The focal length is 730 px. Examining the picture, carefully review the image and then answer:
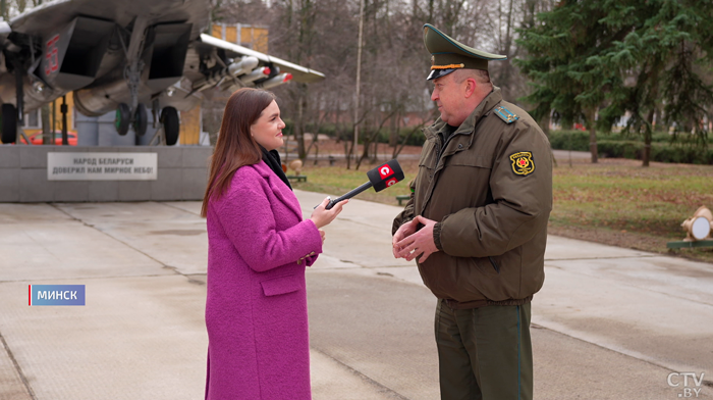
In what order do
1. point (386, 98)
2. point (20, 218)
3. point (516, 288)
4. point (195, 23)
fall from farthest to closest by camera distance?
point (386, 98) > point (195, 23) > point (20, 218) > point (516, 288)

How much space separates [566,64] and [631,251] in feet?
12.2

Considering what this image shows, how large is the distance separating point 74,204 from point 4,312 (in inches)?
399

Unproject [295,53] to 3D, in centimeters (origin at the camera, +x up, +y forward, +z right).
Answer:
(736, 3666, -305)

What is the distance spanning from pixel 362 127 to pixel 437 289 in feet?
118

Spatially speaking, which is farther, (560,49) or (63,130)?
(63,130)

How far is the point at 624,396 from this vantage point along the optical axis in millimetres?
4535

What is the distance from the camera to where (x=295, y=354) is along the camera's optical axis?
2.71m

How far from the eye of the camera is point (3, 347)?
5367mm

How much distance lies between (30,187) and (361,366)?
43.5ft

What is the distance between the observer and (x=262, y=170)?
8.73 ft

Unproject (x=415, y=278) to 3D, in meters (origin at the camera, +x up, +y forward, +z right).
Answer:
(-0.90, 8.41, 0.68)

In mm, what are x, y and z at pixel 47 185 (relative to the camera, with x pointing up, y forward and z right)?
(330, 16266, -6910)

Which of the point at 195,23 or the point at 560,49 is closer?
the point at 560,49

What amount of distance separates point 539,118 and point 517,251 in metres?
10.7

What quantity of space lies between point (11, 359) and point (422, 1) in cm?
3771

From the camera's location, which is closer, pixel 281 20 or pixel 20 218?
pixel 20 218

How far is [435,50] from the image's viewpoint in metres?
2.97

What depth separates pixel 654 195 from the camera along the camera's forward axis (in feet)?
66.4

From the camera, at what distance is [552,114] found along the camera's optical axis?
524 inches

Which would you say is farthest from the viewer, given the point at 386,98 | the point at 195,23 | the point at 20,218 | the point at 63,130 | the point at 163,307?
the point at 386,98

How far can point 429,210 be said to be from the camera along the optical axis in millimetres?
2996

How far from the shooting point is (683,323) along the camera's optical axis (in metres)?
6.38
